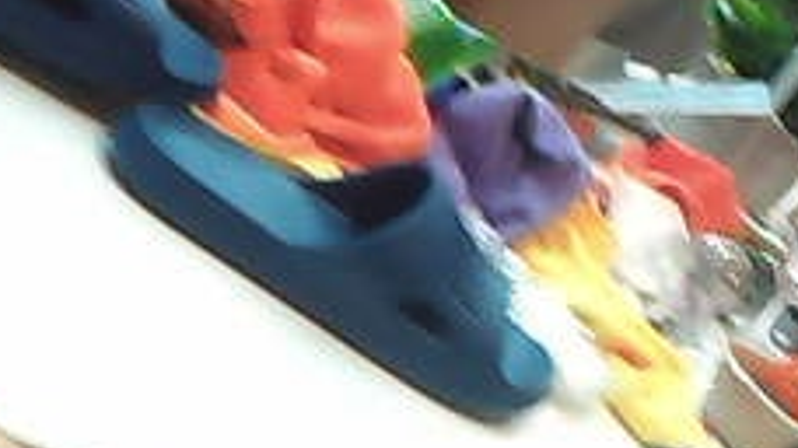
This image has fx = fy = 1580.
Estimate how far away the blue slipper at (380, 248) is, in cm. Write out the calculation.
Actual size ≈ 25.7 cm
Endpoints: (166, 105), (550, 362)
Apparent size = √((550 − 166)² + (362 − 105)²) = 462 px
Depth = focal length × actual size / apparent size = 1580 × 25.7 / 462 = 87.9 cm
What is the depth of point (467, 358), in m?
0.849
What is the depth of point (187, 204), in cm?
79.9
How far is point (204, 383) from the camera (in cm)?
69.3
